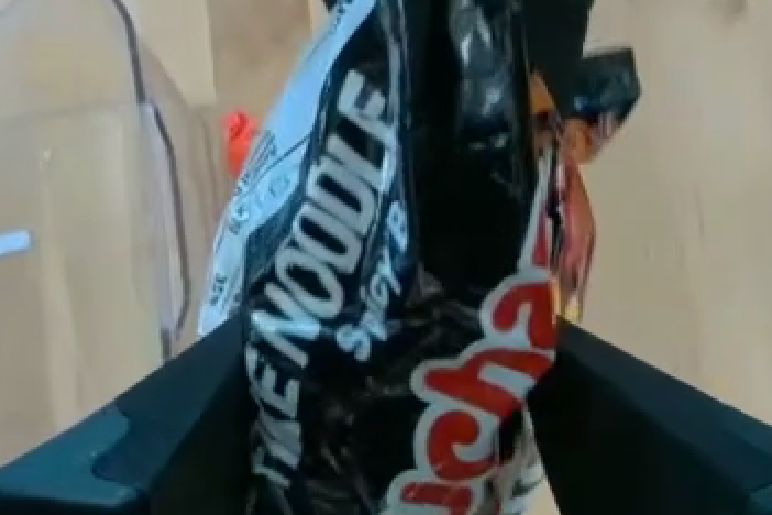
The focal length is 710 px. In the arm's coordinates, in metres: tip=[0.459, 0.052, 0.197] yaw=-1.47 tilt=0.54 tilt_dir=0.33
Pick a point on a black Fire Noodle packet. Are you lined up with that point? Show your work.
Black Fire Noodle packet: at (410, 254)
Spot straight below the gripper: (390, 339)
Offset right in the image ≈ 0.004 m
Offset up in the image ≈ 0.009 m
Image right, in the arm's axes = (cos(yaw), sin(yaw)) = (cos(-1.47), sin(-1.47)) = (0.101, -0.995)
Image up, in the arm's axes = (-sin(yaw), cos(yaw)) = (0.995, 0.101)
Move = offset right · image right + offset up · image up = 0.004 · (0.101, -0.995) + 0.009 · (0.995, 0.101) = (0.009, -0.003) m
Target = tip + move = (0.459, 0.052) + (0.009, -0.003) = (0.468, 0.049) m
Length of the move = √(0.009² + (-0.003)²) = 0.009 m
Lined up (within 0.02 m)? 0.009 < 0.02, so yes
